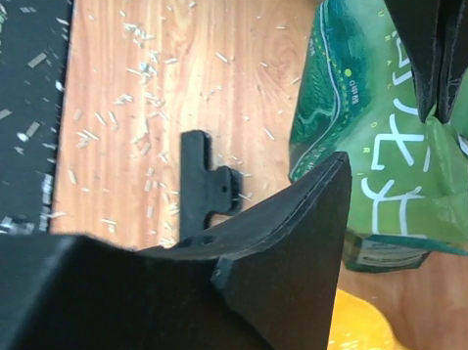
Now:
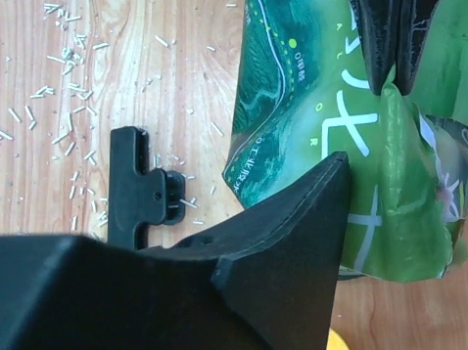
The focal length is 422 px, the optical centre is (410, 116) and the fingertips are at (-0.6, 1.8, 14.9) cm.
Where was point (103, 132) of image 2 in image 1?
[173, 134]
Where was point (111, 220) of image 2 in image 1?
[181, 210]
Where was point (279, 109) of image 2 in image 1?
[336, 125]
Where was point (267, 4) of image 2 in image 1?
[330, 41]
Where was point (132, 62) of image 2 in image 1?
[197, 75]
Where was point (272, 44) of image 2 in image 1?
[331, 72]
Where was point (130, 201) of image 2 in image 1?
[199, 194]
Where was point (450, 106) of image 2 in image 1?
out of view
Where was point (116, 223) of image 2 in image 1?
[186, 212]
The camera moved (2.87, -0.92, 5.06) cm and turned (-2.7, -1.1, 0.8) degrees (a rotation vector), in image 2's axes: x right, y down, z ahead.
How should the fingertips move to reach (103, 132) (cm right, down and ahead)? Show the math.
In image 1: (173, 134)
Lens distortion: small
With the camera's turn undone = (173, 134) rotated by (2.7, 1.1, -0.8) degrees = (184, 117)
Shift in x = 184 - 103 = 81 px
Pixels from centre = 184 - 410 = -226 px
Depth = (focal length × move right - pixels from centre × move ahead) / shift = (422 × 2.87 - (-226) × 5.06) / 81 = (1211.14 - (-1143.56)) / 81 = 2354.7 / 81 = 29.1 cm
Right of the camera ≈ -21.5 cm
Down from the camera ≈ 1.1 cm
Offset = (right, down, depth) - fingertips = (-21.5, 1.1, 29.1) - (-0.6, 1.8, 14.9) = (-20.9, -0.7, 14.2) cm
Between the fingers? no
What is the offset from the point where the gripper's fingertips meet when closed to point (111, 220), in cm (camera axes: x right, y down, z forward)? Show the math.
In image 1: (181, 210)
Lens distortion: small
With the camera's turn undone = (181, 210) rotated by (2.7, 1.1, -0.8) degrees = (195, 192)
Shift in x = 195 - 111 = 84 px
Pixels from centre = 195 - 410 = -215 px
Depth = (focal length × move right - pixels from centre × move ahead) / shift = (422 × 2.87 - (-215) × 5.06) / 84 = (1211.14 - (-1087.9)) / 84 = 2299.04 / 84 = 27.4 cm
Right of the camera ≈ -19.8 cm
Down from the camera ≈ 6.9 cm
Offset = (right, down, depth) - fingertips = (-19.8, 6.9, 27.4) - (-0.6, 1.8, 14.9) = (-19.2, 5.1, 12.5) cm
Between the fingers? no
